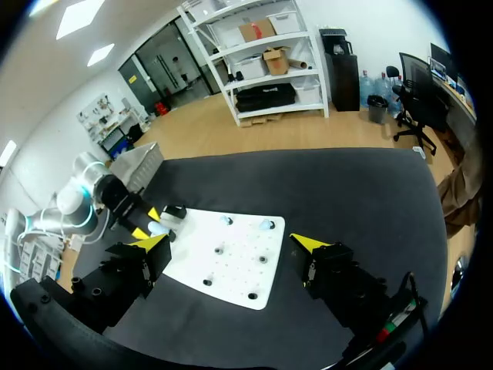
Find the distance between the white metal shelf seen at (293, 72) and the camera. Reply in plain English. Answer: The camera is separated from the white metal shelf seen at (293, 72) by 131.1 cm.
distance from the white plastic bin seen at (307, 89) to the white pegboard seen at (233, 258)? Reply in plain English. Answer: The distance of the white plastic bin seen at (307, 89) from the white pegboard seen at (233, 258) is about 183.4 cm.
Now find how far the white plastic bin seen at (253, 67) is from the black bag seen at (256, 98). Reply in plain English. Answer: Measured point to point, the black bag seen at (256, 98) and the white plastic bin seen at (253, 67) are 43.4 cm apart.
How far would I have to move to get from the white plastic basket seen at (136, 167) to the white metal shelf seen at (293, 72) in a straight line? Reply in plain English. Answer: distance from the white plastic basket seen at (136, 167) to the white metal shelf seen at (293, 72) is roughly 161.2 cm
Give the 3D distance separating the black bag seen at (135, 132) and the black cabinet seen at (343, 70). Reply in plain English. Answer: A string stretched from the black bag seen at (135, 132) to the black cabinet seen at (343, 70) would measure 442.2 cm.
